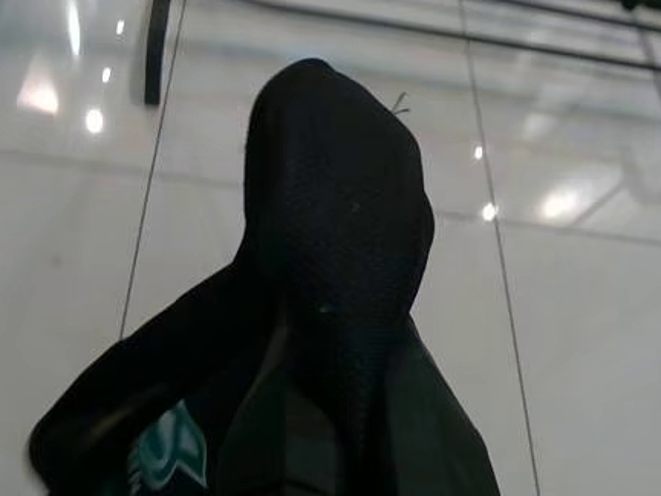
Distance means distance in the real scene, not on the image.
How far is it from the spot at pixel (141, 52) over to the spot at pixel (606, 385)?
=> 830 millimeters
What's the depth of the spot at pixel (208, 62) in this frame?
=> I'd say 962 millimeters.
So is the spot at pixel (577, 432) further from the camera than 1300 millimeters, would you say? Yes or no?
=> No
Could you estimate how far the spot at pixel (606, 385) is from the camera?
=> 873 millimeters from the camera.
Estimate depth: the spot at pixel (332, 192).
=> It's 86 millimeters away.
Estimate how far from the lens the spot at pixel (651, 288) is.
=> 969 millimeters, roughly.
